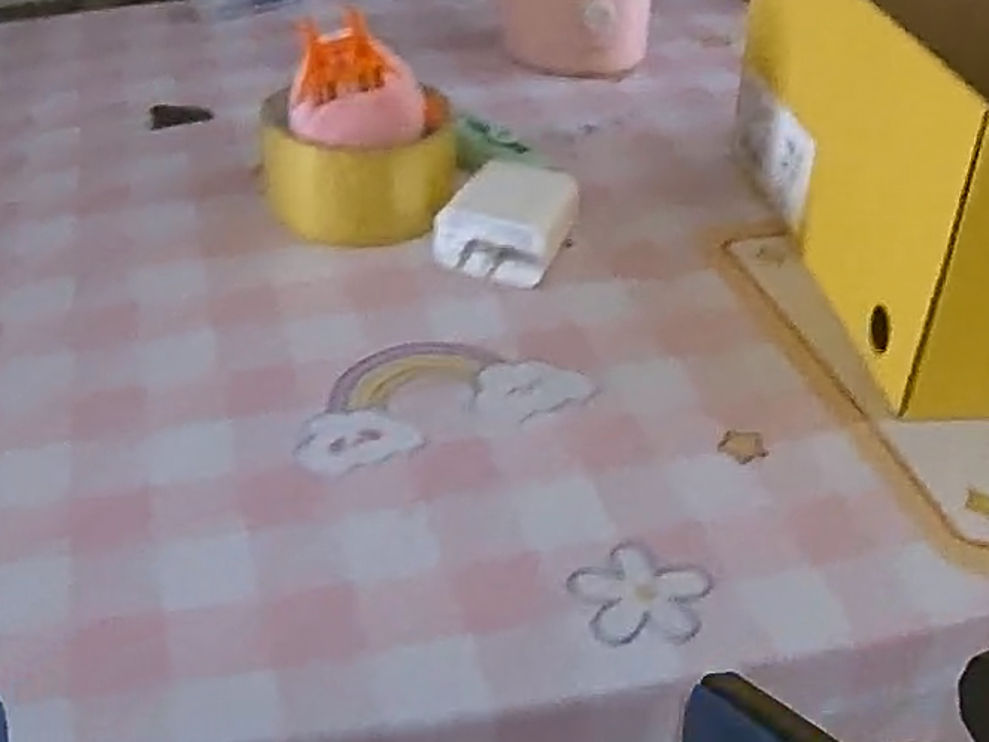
Q: Image-space vertical direction needed to move the smooth white plastic charger at pixel (x=507, y=218) onto the glossy pink-checked plastic cloth at pixel (x=196, y=435): up or down?
A: down
Q: Which direction, right or left, gets the glossy pink-checked plastic cloth at pixel (x=196, y=435) over to the smooth white plastic charger at pixel (x=507, y=218)?
A: right
Q: Is the smooth white plastic charger at pixel (x=507, y=218) under 3 inches across? (yes/no)
A: yes
Q: Left or right: which way does the soft pink plush toy at pixel (x=352, y=99) travel to reach the glossy pink-checked plastic cloth at pixel (x=196, y=435) in this shot?
A: left
Q: On the screen, which way vertically is the smooth white plastic charger at pixel (x=507, y=218) from the soft pink plush toy at pixel (x=352, y=99)? Up or down?
A: down
